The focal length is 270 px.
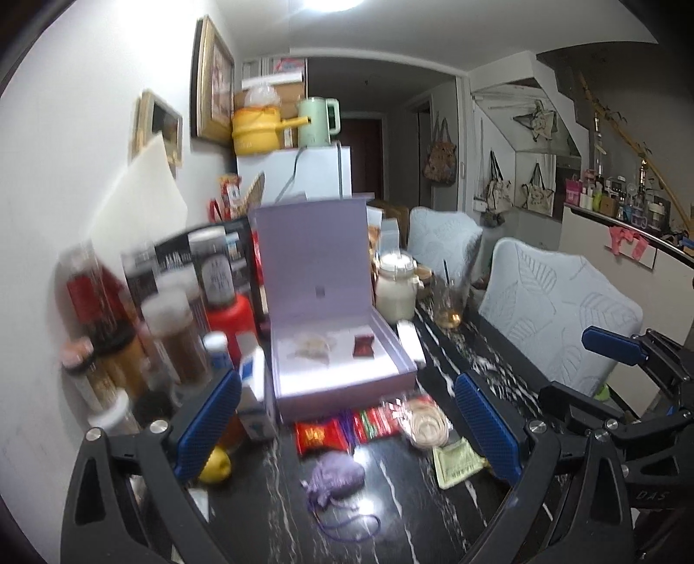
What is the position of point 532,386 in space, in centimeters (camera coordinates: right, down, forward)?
(35.0, 17.4, 38.6)

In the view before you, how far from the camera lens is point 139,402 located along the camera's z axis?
24.7 cm

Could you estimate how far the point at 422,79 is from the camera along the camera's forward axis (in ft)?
5.77

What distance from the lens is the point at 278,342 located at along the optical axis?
1.795 feet

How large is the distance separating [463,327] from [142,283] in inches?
25.23

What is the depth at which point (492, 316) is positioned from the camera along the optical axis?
624 millimetres

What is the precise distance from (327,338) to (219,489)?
371mm

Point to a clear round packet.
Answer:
[425,425]

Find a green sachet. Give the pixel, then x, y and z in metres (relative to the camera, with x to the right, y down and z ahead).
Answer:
(457, 462), at (0.146, 0.219, 0.273)

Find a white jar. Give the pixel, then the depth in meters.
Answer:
(395, 286), 0.555 meters

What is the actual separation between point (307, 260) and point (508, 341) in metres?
0.48

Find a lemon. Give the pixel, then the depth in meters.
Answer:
(215, 466), 0.248 meters

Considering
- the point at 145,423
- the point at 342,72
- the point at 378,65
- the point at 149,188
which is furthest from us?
the point at 342,72

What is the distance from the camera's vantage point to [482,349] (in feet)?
1.65

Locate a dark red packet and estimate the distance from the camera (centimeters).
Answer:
(364, 345), 52.9 centimeters

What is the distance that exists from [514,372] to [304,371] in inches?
15.97

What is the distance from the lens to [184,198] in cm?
63.8

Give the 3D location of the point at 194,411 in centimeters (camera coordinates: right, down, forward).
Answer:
(-5.1, 4.0, 7.4)

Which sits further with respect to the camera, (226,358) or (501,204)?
(501,204)

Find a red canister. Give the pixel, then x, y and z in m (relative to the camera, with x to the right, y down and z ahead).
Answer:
(227, 316), at (-0.176, 0.035, 0.372)

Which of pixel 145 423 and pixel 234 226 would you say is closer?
pixel 145 423

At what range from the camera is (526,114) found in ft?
5.28

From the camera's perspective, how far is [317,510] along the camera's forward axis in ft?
0.78
